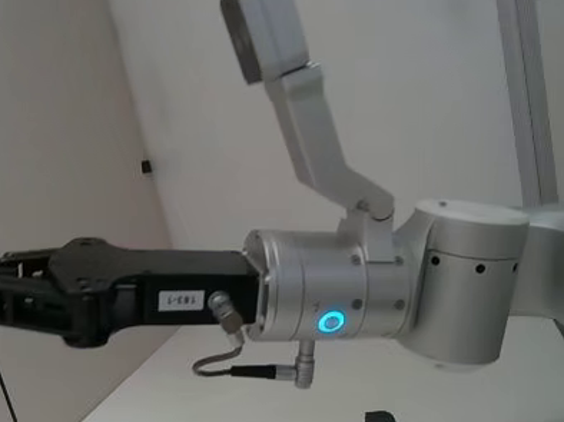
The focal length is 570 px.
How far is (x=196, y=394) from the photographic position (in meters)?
0.626

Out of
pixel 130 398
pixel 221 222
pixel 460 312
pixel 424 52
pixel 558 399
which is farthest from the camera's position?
pixel 221 222

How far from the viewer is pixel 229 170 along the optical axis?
0.821 meters

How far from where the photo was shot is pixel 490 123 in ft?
2.440

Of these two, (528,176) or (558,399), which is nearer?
(558,399)

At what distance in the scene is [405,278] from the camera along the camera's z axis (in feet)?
0.934

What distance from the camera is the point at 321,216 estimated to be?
2.662 ft

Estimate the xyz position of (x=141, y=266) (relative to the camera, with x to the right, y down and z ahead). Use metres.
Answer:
(-0.065, 0.026, 0.255)

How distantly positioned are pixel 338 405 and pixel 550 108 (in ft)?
1.527

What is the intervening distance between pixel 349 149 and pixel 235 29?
536 millimetres

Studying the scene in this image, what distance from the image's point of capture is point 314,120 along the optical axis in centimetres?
26.4

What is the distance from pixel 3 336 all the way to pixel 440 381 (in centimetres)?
43.1

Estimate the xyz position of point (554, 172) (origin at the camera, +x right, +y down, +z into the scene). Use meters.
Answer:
(0.343, -0.048, 0.753)

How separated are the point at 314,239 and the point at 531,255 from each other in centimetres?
11.8

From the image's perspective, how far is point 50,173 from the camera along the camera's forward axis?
0.621 m

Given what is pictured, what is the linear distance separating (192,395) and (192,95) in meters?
0.417

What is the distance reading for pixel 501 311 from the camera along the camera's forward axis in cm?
29.5

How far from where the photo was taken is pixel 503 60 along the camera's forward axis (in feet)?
2.383

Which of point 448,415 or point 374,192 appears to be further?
point 448,415

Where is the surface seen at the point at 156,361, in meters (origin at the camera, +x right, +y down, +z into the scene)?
(-0.170, 0.204, 0.741)

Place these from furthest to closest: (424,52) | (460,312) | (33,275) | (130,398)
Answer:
(424,52), (130,398), (460,312), (33,275)

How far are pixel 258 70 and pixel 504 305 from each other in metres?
0.170

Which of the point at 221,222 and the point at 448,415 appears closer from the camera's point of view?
the point at 448,415
